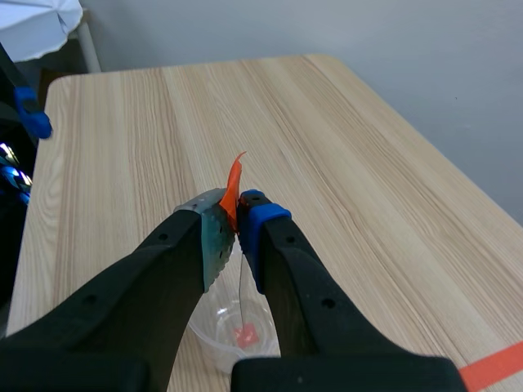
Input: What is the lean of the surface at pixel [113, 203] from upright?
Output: 90°.
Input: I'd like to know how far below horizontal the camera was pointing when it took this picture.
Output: 47°.
